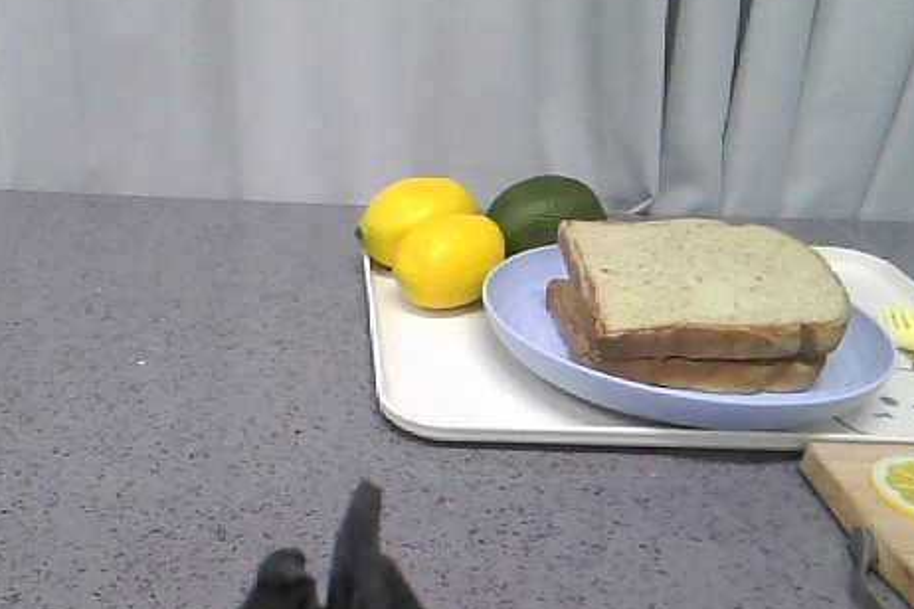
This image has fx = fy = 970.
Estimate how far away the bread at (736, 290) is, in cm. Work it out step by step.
Real size ~ 14.3 cm
Opposite edges: (580, 290), (845, 290)
Size in the image = 845 - 580 = 265 px
Depth = focal length * real size / size in the image = 970 * 14.3 / 265 = 52.3 cm
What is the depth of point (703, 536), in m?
0.437
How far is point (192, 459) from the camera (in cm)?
47.2
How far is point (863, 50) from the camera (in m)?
0.746
